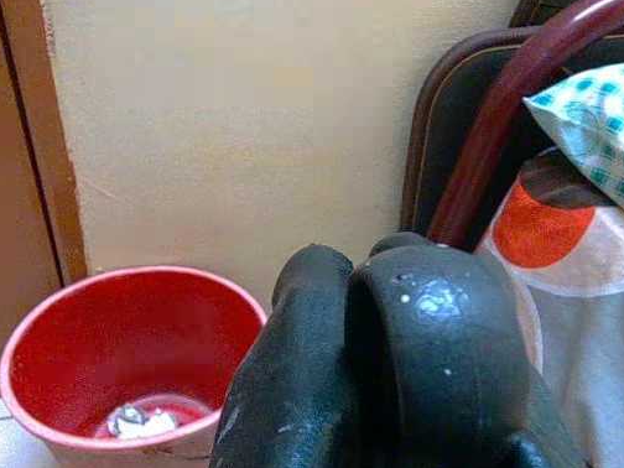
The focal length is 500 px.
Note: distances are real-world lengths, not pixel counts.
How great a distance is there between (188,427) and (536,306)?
0.38 meters

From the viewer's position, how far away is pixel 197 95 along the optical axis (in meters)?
0.56

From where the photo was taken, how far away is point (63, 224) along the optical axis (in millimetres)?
621

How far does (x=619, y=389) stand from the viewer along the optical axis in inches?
16.51

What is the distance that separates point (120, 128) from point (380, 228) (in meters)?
0.38

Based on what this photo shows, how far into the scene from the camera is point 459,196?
593 mm

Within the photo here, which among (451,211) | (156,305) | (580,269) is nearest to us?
(580,269)

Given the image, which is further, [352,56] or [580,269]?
[352,56]

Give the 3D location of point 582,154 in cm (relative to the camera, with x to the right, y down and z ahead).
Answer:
(26.0, -7.7, 46.6)

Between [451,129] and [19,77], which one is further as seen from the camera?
[451,129]

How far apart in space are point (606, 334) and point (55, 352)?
2.014ft

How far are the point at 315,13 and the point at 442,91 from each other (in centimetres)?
16.9

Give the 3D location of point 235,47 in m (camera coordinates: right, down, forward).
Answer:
(-0.080, -0.197, 0.531)

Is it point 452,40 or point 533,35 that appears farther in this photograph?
point 452,40

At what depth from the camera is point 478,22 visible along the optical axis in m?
0.58

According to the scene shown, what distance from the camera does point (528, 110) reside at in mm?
515

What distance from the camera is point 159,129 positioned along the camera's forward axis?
57.2 cm

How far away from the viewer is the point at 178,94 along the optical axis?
55.1cm

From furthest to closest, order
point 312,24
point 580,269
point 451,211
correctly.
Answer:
point 451,211, point 312,24, point 580,269

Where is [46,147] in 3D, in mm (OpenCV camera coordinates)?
(-289, -94, 556)

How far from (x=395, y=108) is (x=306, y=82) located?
0.401ft

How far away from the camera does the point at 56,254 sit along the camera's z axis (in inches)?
25.73

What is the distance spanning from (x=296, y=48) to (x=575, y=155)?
0.31 metres
